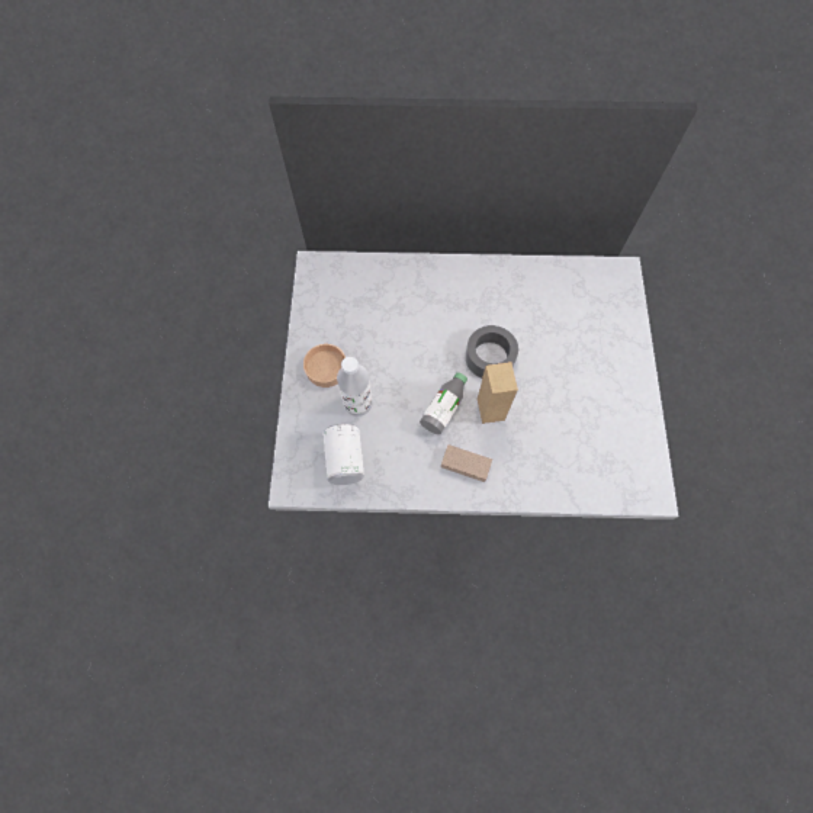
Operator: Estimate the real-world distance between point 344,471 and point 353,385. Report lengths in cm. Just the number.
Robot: 16.8
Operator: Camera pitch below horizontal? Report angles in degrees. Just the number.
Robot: 68
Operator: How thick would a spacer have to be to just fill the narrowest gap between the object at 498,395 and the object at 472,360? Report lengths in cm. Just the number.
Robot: 3.8
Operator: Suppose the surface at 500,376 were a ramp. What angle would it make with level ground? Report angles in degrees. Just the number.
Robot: 0
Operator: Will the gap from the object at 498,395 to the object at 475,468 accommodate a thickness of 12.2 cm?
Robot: no
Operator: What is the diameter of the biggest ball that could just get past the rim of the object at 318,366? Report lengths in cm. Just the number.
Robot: 8.8
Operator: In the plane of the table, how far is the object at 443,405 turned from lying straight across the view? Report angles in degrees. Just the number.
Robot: 59
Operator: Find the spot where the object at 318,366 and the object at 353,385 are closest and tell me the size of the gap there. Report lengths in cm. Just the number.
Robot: 3.3
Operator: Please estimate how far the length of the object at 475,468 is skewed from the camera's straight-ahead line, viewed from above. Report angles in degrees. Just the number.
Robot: 70
